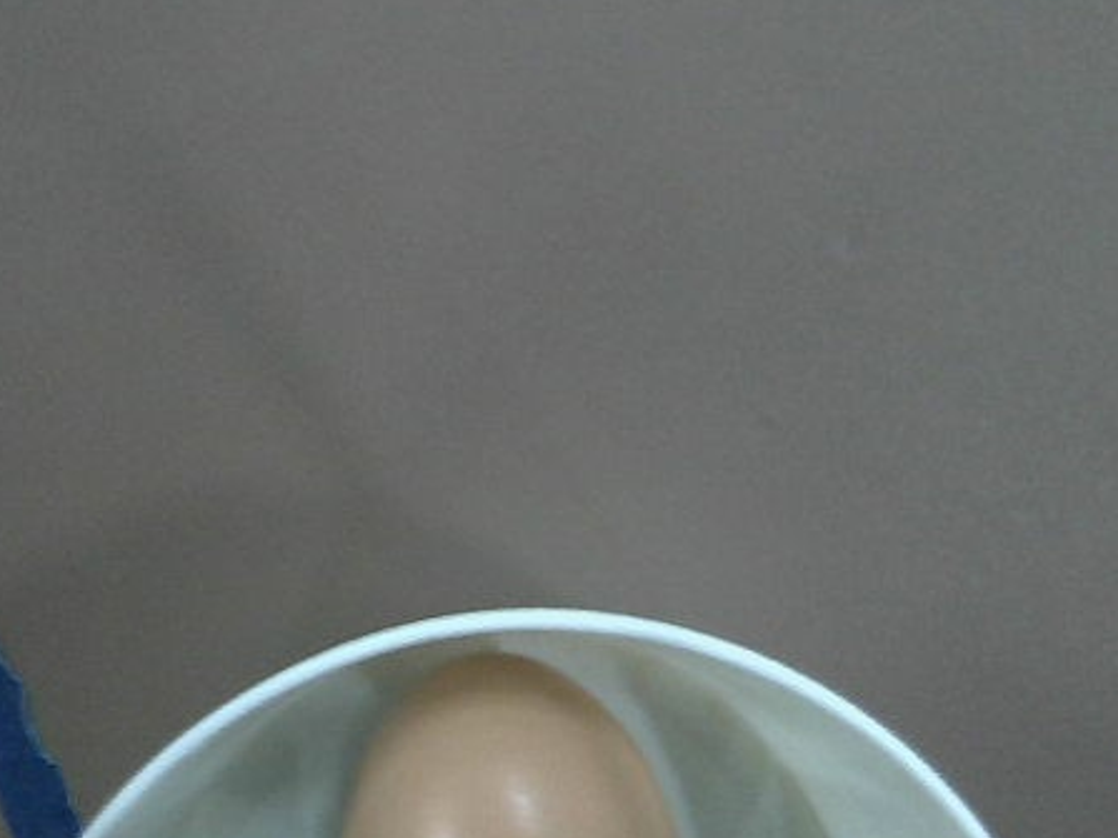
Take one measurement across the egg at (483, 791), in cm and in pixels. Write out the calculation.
True size: about 4.2 cm
Endpoints: (351, 791), (661, 791)
Size in pixels = 661 - 351 = 310 px
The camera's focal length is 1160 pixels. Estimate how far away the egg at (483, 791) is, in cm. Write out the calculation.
Distance = focal length * true size / size in pixels = 1160 * 4.2 / 310 = 15.7 cm
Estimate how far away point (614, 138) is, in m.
0.175
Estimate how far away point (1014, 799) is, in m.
0.173
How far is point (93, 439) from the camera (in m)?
0.173
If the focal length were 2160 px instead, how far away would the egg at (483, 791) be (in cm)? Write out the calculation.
Distance = focal length * true size / size in pixels = 2160 * 4.2 / 310 = 29.3 cm
